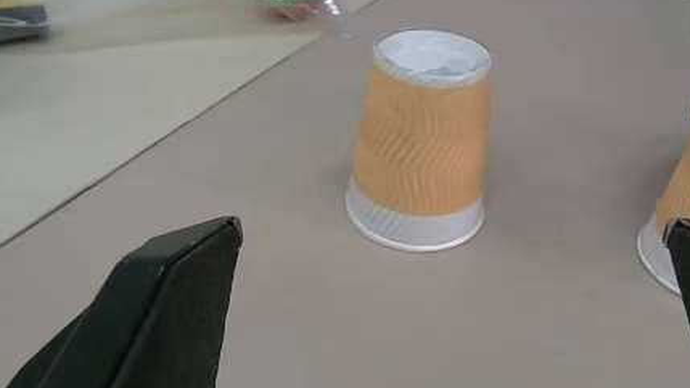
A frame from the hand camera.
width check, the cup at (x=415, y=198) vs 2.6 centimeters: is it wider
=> yes
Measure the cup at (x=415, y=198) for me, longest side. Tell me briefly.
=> around 10 centimeters
